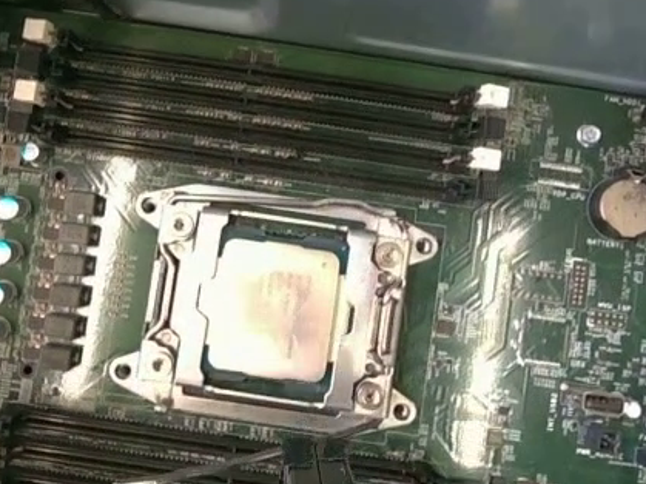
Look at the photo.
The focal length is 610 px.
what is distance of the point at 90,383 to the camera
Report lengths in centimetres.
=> 19.9 centimetres.
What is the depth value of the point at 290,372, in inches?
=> About 7.8 inches from the camera.
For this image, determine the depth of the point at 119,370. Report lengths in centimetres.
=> Roughly 20.1 centimetres from the viewpoint.
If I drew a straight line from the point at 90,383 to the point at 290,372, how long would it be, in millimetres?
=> Looks like 67 millimetres.
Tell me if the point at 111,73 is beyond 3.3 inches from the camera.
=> yes
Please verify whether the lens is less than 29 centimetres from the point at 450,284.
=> yes
